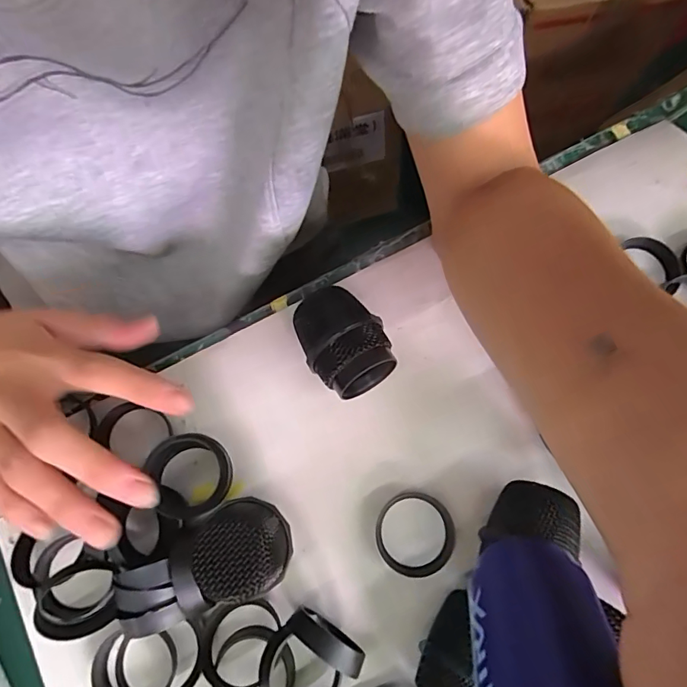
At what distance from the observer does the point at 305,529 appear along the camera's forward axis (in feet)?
0.906

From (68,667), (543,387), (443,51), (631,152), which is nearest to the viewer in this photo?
(543,387)

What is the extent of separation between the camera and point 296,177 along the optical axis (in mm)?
268

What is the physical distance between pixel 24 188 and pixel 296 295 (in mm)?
183

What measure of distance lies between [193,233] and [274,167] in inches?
5.17

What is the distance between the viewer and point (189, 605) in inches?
9.17

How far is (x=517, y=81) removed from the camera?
22.0 centimetres

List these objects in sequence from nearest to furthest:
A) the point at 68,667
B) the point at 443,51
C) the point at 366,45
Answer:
1. the point at 443,51
2. the point at 366,45
3. the point at 68,667

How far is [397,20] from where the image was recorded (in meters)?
0.199

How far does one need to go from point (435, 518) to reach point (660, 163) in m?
0.287

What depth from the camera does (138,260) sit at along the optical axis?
0.399 meters

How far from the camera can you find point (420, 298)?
0.314 meters

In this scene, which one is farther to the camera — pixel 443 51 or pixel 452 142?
pixel 452 142

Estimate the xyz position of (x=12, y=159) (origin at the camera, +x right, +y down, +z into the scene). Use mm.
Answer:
(-200, -111, 285)

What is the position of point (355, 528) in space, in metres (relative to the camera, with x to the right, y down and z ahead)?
(0.007, 0.108, 0.275)

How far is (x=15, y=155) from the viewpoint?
28.5 cm

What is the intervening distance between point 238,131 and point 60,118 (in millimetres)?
103

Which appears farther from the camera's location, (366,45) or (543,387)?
(366,45)

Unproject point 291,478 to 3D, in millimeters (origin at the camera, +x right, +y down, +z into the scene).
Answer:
(-31, 81, 284)

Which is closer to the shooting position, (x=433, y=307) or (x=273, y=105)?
(x=273, y=105)

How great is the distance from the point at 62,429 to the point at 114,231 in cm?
16.9

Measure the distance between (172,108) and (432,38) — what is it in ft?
0.586

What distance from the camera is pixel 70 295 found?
0.385 metres
